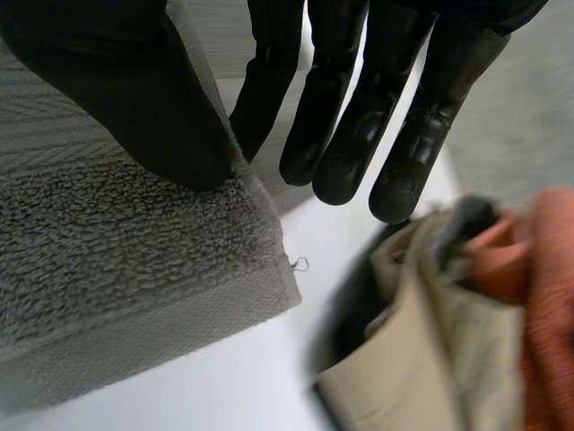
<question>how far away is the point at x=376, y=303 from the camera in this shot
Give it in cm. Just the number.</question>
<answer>27.7</answer>
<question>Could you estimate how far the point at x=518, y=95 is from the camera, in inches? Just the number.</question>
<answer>21.5</answer>
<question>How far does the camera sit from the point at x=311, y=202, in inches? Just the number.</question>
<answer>11.4</answer>
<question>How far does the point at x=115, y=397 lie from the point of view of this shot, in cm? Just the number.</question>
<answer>15.2</answer>
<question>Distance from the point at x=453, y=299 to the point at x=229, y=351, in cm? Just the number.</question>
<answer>13.9</answer>
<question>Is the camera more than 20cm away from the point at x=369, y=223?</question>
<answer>yes</answer>
